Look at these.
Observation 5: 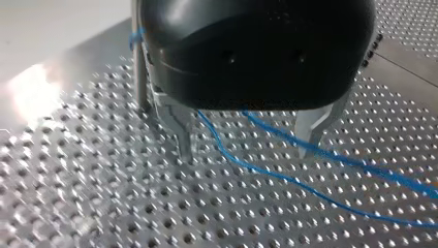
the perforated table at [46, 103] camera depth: 30.6 cm
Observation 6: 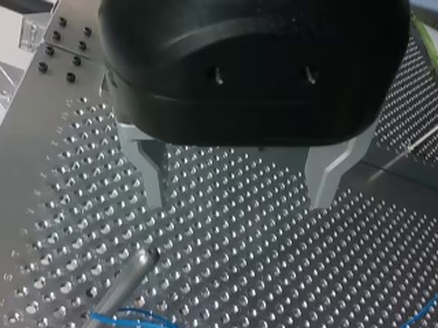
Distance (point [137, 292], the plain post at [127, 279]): 14.9 cm
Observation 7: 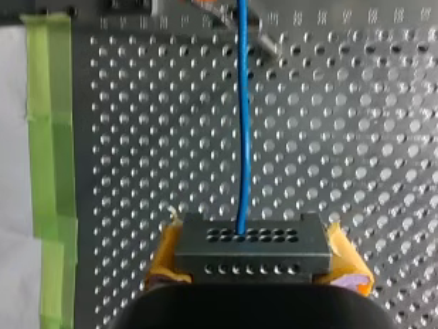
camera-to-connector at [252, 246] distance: 11.1 cm
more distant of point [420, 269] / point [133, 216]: Point [133, 216]
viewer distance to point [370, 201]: 35.5 cm
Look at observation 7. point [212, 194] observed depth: 39.5 cm
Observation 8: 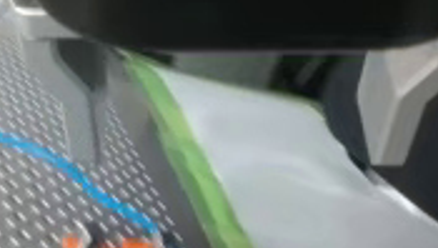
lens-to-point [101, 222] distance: 54.6 cm
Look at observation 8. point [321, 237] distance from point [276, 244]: 7.3 cm
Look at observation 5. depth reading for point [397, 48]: 50.0 cm
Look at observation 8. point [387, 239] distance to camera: 75.2 cm
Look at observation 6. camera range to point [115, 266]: 35.1 cm
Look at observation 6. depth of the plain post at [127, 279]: 20.9 cm
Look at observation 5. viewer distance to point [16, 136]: 28.0 cm
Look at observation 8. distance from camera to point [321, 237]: 68.8 cm
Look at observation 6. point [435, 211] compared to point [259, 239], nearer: Point [259, 239]
